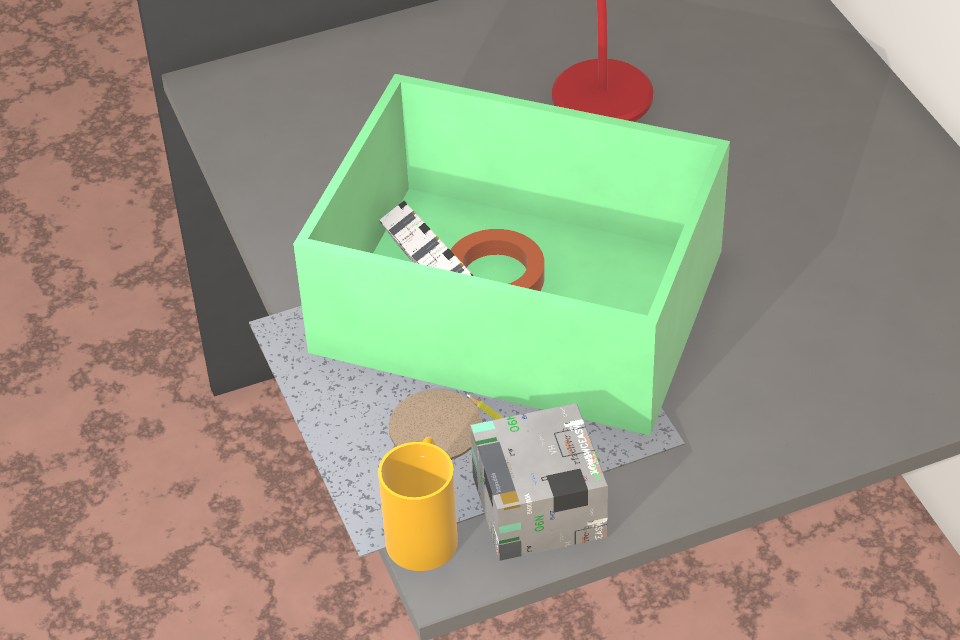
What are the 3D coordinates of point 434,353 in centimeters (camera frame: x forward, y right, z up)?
(218.0, -5.0, -3.6)

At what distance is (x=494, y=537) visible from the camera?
6.708 ft

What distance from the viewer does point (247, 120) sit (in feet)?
8.347

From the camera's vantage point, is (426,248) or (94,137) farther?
(94,137)

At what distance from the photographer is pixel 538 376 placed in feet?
7.046

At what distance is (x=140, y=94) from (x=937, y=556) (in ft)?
5.375

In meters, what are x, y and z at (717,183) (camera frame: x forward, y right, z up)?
(2.208, 0.262, 0.151)

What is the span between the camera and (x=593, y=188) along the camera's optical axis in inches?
91.77

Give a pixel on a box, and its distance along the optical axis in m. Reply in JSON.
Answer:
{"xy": [539, 481], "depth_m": 2.003}

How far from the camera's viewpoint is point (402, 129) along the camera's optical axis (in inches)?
92.99

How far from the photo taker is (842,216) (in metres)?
2.387

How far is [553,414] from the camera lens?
206.5 cm

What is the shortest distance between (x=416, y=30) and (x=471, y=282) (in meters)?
0.680

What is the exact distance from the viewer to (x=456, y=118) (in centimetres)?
232.7

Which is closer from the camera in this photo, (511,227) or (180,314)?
(511,227)

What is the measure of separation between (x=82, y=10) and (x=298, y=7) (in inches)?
49.06

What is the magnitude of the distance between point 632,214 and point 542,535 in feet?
1.560

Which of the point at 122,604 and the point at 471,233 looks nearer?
the point at 471,233
